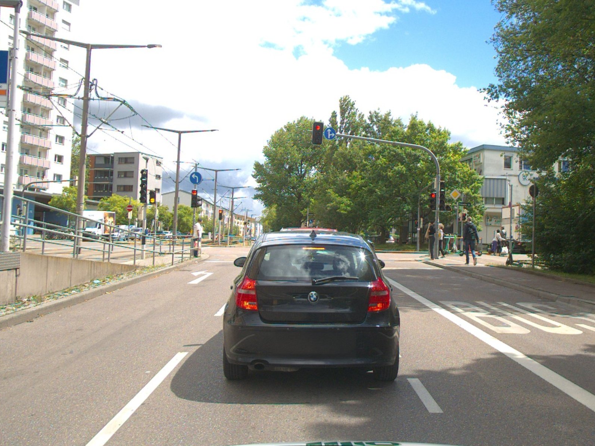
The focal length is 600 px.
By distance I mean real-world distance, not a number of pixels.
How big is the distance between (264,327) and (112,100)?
2599 cm

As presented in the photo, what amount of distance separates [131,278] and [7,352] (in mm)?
8603

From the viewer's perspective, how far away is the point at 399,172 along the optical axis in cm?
5666

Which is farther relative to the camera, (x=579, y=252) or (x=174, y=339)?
(x=579, y=252)

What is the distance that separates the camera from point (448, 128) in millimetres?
60712

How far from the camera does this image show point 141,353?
23.6ft

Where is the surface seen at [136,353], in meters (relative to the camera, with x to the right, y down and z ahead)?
(-1.89, 1.46, 7.15)

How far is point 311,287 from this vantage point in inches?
209

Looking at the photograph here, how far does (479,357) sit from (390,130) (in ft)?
206

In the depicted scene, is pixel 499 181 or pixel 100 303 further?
pixel 499 181

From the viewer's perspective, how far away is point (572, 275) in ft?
58.3

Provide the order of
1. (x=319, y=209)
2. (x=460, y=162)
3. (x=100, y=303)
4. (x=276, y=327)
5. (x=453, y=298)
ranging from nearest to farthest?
(x=276, y=327)
(x=100, y=303)
(x=453, y=298)
(x=460, y=162)
(x=319, y=209)

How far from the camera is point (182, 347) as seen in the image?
7.52 metres

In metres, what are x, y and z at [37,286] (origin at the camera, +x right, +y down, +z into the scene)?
(-4.63, 1.08, 10.90)

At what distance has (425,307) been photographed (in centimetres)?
1139

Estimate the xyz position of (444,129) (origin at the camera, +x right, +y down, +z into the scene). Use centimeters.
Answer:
(1511, -921, 6110)

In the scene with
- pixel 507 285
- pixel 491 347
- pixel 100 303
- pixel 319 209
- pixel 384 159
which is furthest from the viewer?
pixel 319 209

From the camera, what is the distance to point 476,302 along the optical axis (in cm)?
1239

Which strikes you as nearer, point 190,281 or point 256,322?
point 256,322

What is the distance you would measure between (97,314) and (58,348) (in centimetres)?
272

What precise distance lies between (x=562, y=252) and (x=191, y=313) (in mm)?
16043

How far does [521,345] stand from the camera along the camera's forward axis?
777 cm

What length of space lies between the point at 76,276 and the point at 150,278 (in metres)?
3.98
